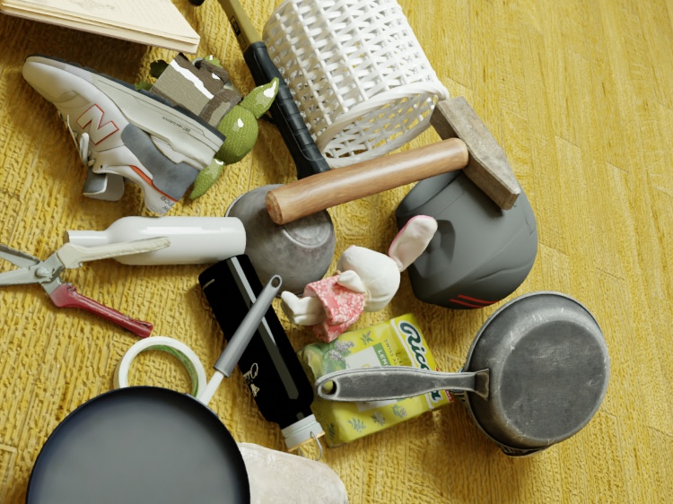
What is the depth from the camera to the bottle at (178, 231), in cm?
88.1
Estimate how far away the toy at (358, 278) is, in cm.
95.3
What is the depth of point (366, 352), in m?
0.935
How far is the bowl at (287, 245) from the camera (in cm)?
97.6
